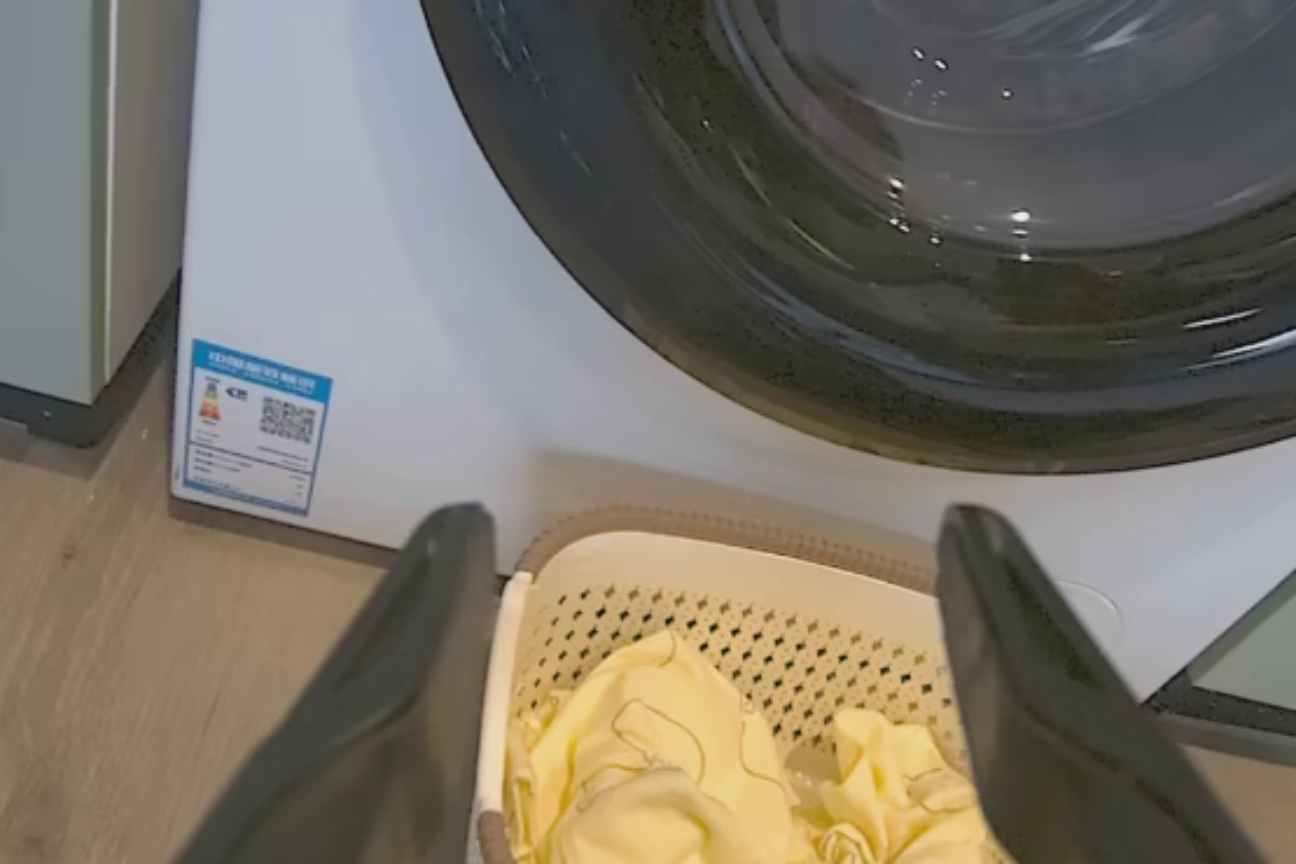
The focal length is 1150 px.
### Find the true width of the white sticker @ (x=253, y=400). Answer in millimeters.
68

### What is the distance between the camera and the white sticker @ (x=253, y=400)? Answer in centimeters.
57.2

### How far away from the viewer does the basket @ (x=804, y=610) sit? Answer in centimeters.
60.5

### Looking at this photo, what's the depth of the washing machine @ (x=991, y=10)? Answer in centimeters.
44.3

